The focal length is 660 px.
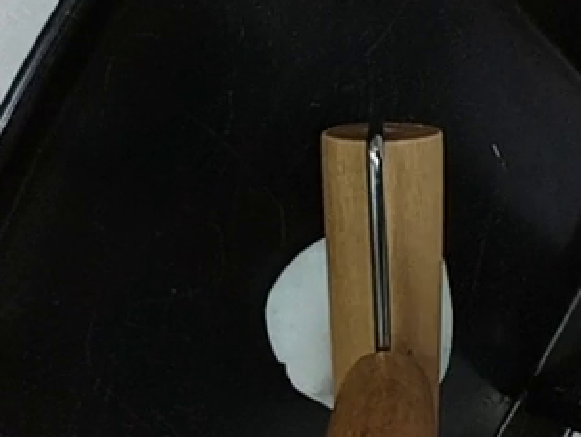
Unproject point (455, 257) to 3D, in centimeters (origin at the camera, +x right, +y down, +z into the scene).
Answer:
(5.8, 1.4, 22.8)

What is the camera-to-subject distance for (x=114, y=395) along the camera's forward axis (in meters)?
0.182

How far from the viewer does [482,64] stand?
0.214 m

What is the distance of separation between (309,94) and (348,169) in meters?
0.045

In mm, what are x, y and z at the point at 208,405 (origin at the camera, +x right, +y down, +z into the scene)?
(-26, 57, 196)

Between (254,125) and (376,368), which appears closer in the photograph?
(376,368)

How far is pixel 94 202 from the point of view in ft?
0.551

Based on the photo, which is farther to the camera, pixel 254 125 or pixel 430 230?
pixel 254 125

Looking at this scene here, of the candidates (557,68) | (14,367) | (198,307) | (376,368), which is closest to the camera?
(376,368)

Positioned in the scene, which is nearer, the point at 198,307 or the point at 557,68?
the point at 198,307

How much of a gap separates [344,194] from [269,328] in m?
0.063

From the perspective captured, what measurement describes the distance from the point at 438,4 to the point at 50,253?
5.47 inches

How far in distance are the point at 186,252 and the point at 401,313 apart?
0.212 ft

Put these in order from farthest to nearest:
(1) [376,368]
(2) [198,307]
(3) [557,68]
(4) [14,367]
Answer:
1. (3) [557,68]
2. (2) [198,307]
3. (4) [14,367]
4. (1) [376,368]

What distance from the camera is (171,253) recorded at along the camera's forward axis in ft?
0.593

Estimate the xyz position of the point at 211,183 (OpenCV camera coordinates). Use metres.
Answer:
(-0.022, -0.010, 0.182)

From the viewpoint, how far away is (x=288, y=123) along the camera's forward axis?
18.7 centimetres

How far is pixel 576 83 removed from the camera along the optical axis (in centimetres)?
23.7

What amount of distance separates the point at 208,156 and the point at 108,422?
0.082 meters

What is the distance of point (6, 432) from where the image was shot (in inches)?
6.64

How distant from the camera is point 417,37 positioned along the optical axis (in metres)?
0.200

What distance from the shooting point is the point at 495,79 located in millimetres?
218

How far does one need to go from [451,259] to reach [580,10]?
99 millimetres
